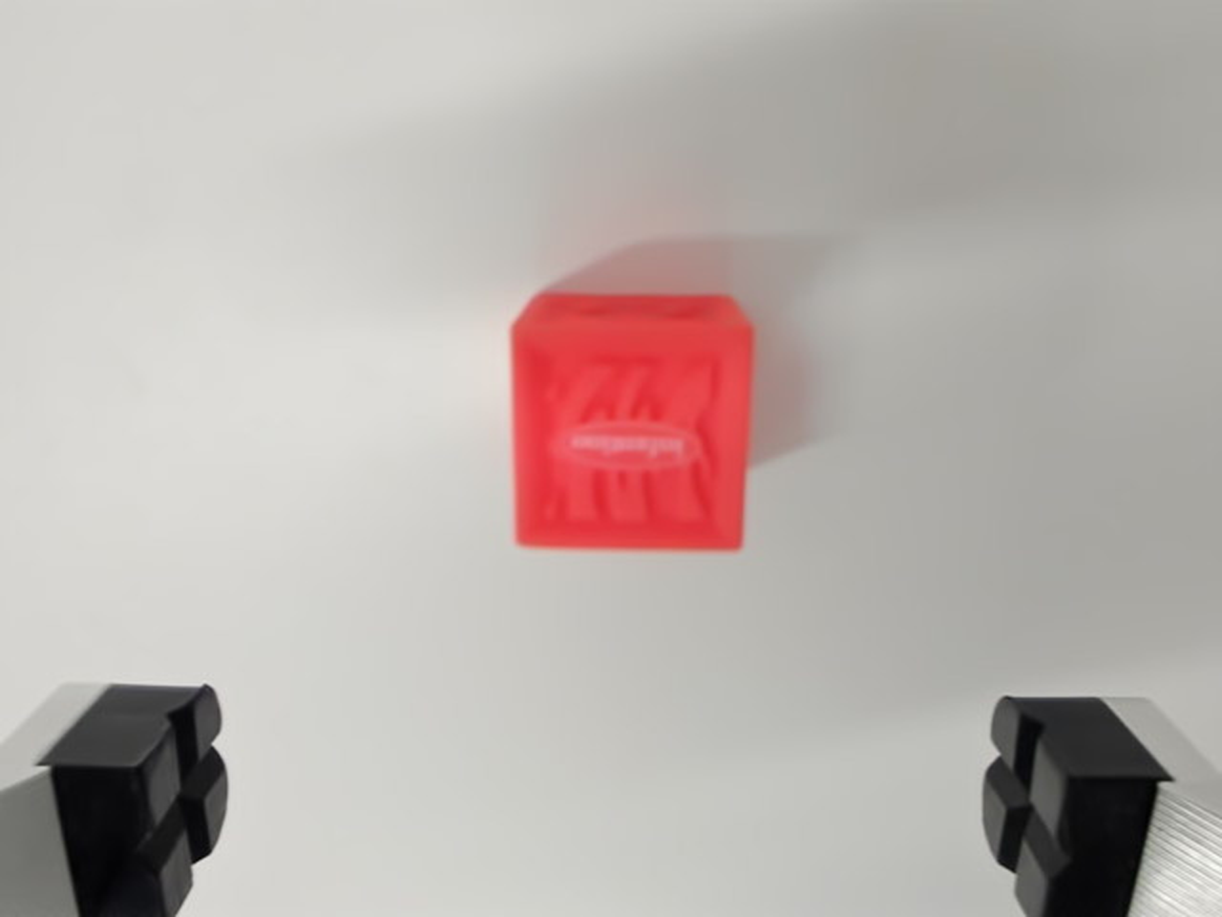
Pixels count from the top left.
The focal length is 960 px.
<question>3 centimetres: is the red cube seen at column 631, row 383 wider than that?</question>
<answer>yes</answer>
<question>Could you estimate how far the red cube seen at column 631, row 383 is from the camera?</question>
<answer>about 21.7 centimetres</answer>
